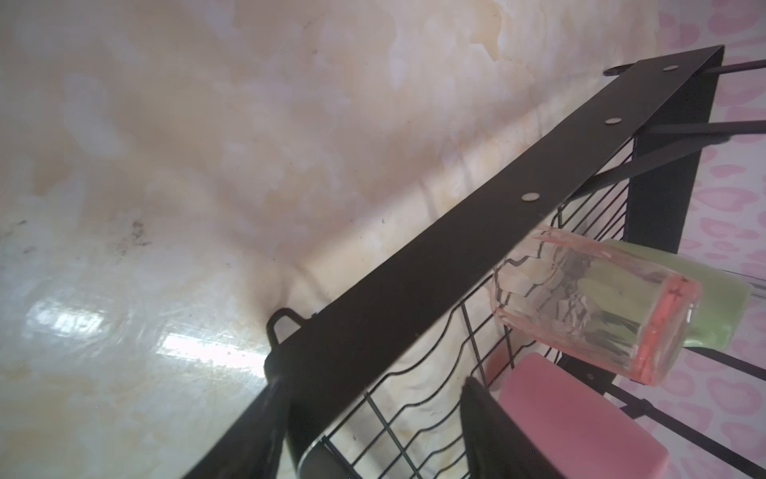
Which side of the image would the dish rack at column 435, row 266 move toward on its way to the solid pink cup at column 581, row 418, the left or the right?
Options: right | left
=> right
The dish rack at column 435, row 266 is where the solid pink cup at column 581, row 418 needs to go. Does it have to move closer to the camera or farther from the camera?
Options: closer | farther
=> closer
Should the gripper be moved down or up in the picture so that it moves away from the dish rack at column 435, row 266?
Options: down | up
=> down
What's the vertical direction in the image for the gripper to retreat from the solid pink cup at column 581, row 418?
Options: up | down
=> up
